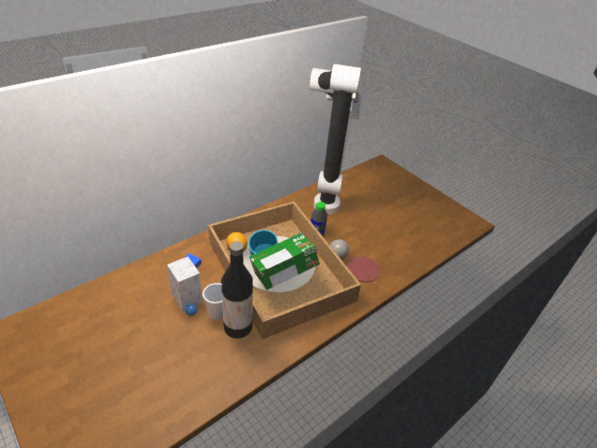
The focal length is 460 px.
**Question:** Quick one: depth of the cup near 214,296 in feet? Answer in a sentence.
**Answer:** The cup near 214,296 sits about 4.1 ft away.

**Question:** Range to pixel 9,378 in feet? Tell me briefly.
**Answer:** Maybe 3.5 ft.

**Question:** For the log: distance between the cup near 214,296 and pixel 9,378 in feet? Answer in a sentence.
**Answer:** The distance is about 1.7 ft.

**Question:** How far away from the viewer does the bottle near 237,295 sit in feet? Tell me briefly.
**Answer:** Maybe 3.5 ft.

**Question:** For my depth test, please say which of pixel 293,360 and the coaster near 364,269 is the farther object. Answer in a sentence.
**Answer:** The farther one is the coaster near 364,269.

**Question:** How much distance separates the camera from pixel 228,140 in feet? Tell me briefly.
**Answer:** About 5.3 ft from the camera.

**Question:** Distance from the coaster near 364,269 to the bottle near 237,295 in feet? Tell me briefly.
**Answer:** About 1.6 ft apart.

**Question:** is pixel 184,245 further away than 2 ft from cam
**Answer:** Yes

